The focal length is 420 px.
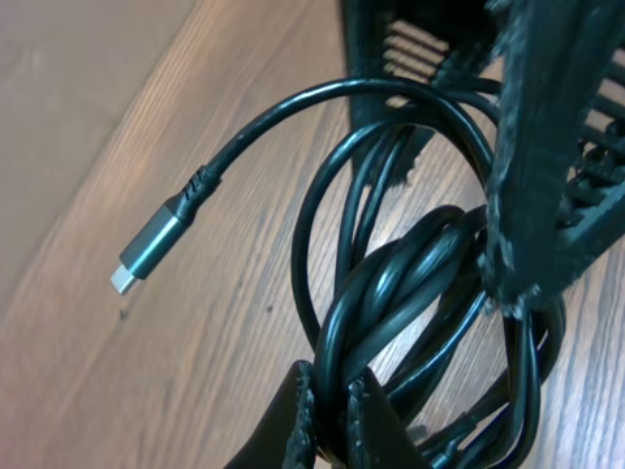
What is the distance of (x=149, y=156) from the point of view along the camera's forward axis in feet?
1.671

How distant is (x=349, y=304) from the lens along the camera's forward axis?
0.294ft

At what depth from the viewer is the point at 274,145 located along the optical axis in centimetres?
45.3

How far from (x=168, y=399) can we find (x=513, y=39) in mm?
414

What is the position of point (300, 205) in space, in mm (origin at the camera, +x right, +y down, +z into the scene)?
(-11, -29, 417)

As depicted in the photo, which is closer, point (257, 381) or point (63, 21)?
point (257, 381)

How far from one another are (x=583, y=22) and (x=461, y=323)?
79 mm

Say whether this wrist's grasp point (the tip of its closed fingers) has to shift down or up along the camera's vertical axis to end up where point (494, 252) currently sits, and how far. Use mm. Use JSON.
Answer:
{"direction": "up", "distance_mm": 31}

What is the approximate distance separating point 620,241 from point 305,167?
282 mm

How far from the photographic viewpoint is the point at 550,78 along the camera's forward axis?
0.060 metres

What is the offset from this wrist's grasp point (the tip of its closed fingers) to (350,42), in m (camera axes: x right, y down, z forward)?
(0.007, -0.095, 0.039)

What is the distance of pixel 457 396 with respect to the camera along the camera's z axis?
313mm

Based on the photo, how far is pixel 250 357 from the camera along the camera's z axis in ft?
1.254

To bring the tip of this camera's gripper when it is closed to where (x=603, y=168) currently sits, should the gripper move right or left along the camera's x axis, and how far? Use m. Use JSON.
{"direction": "right", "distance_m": 0.049}

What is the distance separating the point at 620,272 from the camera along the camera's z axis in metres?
0.301

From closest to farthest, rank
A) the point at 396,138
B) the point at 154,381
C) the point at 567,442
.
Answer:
the point at 396,138, the point at 567,442, the point at 154,381

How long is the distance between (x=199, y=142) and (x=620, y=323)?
43.7 cm

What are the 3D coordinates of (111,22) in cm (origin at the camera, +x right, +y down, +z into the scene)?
(-23.1, -24.4, 50.1)

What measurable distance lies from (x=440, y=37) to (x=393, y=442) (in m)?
0.132

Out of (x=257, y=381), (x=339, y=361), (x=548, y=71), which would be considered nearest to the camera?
(x=548, y=71)

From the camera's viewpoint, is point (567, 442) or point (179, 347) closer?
point (567, 442)

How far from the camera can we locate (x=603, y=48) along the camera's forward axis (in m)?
0.058

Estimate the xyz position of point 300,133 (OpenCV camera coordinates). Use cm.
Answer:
(-1.2, -10.6, 44.6)

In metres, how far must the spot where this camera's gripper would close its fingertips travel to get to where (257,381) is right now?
0.298

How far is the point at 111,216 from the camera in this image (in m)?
0.498

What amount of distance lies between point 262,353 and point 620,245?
305 mm

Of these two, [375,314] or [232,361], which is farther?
[232,361]
